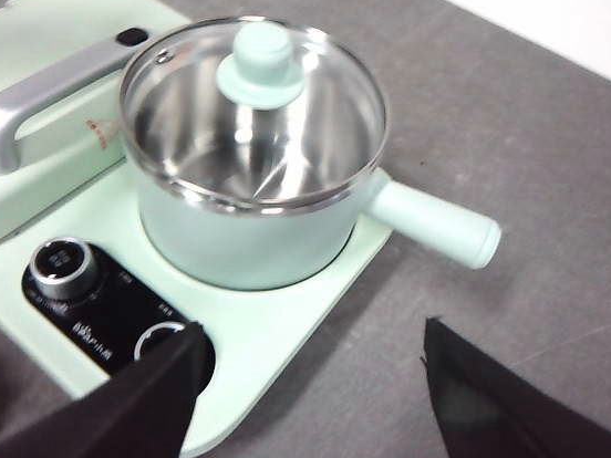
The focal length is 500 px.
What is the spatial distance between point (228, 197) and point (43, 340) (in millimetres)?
139

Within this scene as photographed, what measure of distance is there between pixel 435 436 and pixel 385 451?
0.037 meters

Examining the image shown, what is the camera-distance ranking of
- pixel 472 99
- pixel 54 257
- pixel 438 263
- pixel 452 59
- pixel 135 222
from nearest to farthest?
pixel 54 257 → pixel 135 222 → pixel 438 263 → pixel 472 99 → pixel 452 59

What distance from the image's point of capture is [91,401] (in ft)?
0.283

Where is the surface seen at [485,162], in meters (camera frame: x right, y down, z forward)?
(0.180, -0.067, 0.496)

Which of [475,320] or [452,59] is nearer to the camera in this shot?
[475,320]

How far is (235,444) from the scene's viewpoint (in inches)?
12.57

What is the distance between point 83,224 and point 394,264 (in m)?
0.237

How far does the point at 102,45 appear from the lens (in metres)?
0.330

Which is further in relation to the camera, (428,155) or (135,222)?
(428,155)

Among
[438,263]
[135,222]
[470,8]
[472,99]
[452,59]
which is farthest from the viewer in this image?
[470,8]

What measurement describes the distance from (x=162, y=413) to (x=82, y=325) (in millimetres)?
222

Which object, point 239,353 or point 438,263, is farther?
point 438,263

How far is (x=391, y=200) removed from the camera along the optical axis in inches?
11.78

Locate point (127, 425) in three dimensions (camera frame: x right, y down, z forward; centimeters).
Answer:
(-2.9, 3.2, 8.4)

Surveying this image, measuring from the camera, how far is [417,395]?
0.353 m

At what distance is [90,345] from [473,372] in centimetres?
25.0

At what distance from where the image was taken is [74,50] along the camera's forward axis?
380mm

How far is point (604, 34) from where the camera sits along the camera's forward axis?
580 millimetres

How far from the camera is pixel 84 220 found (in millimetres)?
335

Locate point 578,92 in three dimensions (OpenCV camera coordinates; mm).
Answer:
(321, -161, 582)

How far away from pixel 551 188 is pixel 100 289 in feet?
1.359

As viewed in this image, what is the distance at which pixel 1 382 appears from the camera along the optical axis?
324 millimetres
